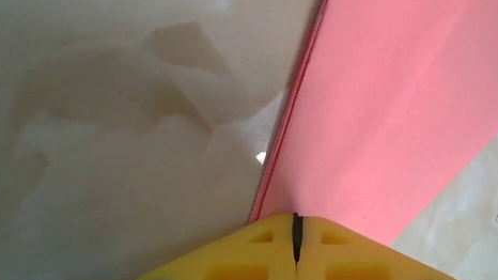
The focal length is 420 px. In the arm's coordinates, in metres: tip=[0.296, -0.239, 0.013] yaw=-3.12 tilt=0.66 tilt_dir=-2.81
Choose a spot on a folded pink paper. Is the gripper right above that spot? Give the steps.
Folded pink paper: pixel (428, 62)
Going straight down, the gripper lands at: (290, 234)
Error right in the picture: about 0.044 m
Error up in the picture: about 0.035 m
Picture right, in the arm's axes = (cos(yaw), sin(yaw)) = (cos(-3.12), sin(-3.12)) = (-1.000, -0.022)
Picture up, in the arm's axes = (-sin(yaw), cos(yaw)) = (0.022, -1.000)
Move = error right * picture right + error up * picture up = 0.044 * (-1.000, -0.022) + 0.035 * (0.022, -1.000) = (-0.043, -0.036) m
New position = tip + move = (0.296, -0.239) + (-0.043, -0.036) = (0.253, -0.275) m
Distance to move = sqrt((-0.043)^2 + (-0.036)^2) = 0.056 m
Lined up (within 0.02 m)? 0.056 >= 0.02, so no
